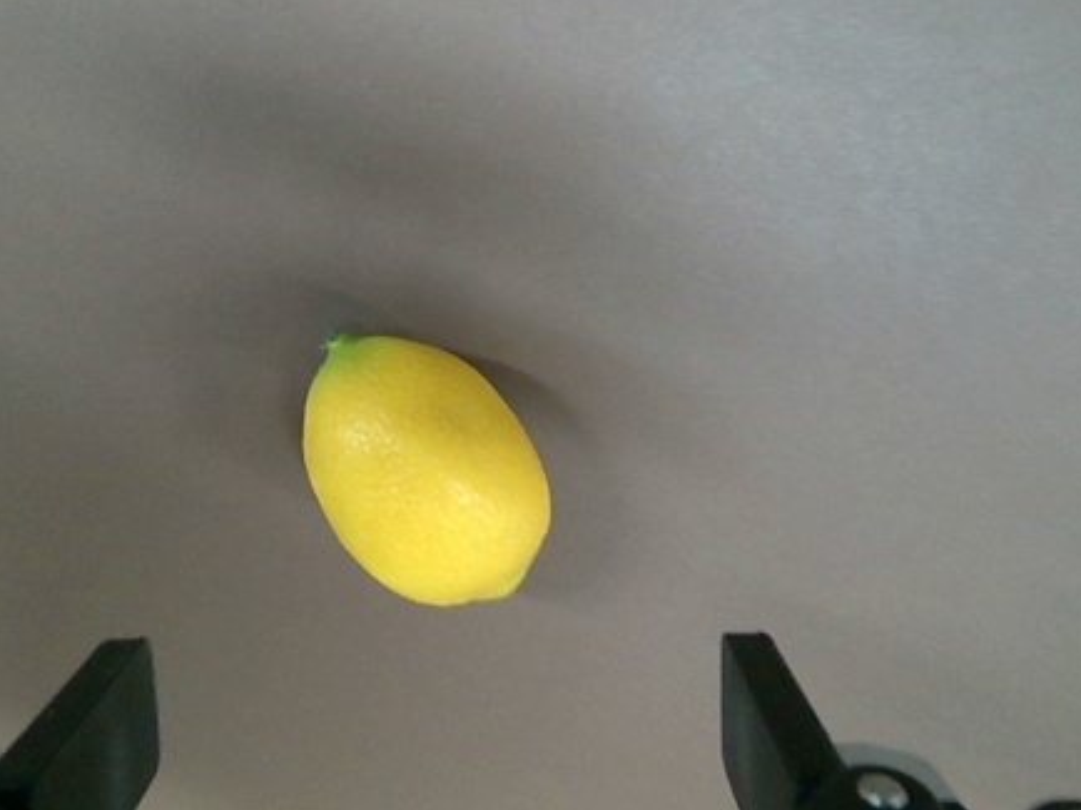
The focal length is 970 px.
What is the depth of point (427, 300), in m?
0.318
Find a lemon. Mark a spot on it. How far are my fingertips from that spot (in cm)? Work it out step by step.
Where the fingertips would meet: pixel (440, 649), depth ≈ 16.4 cm
Lemon: pixel (429, 479), depth ≈ 27.1 cm
Forward = object depth - fingertip depth = 27.1 - 16.4 = 10.7 cm
Right of the fingertips ≈ -1.0 cm
Down from the fingertips ≈ -0.9 cm
Total distance = √(forward² + right² + down²) = √(10.7² + (-1.0)² + (-0.9)²) = 10.8 cm
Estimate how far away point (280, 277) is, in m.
0.323
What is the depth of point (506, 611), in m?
0.338
